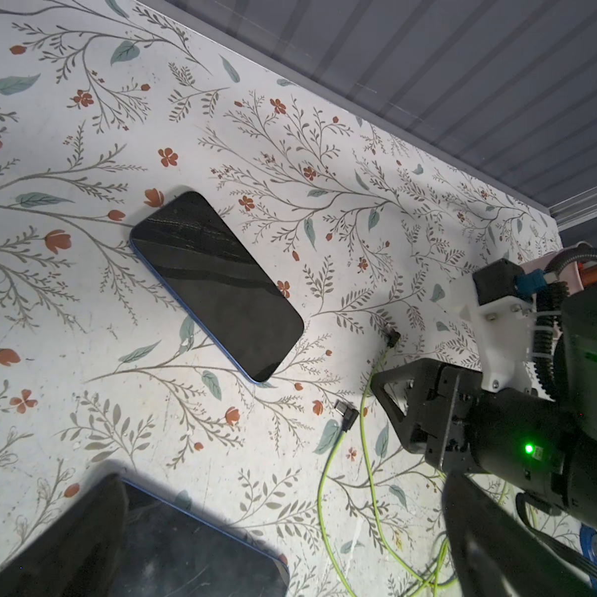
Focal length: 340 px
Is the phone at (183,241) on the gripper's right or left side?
left
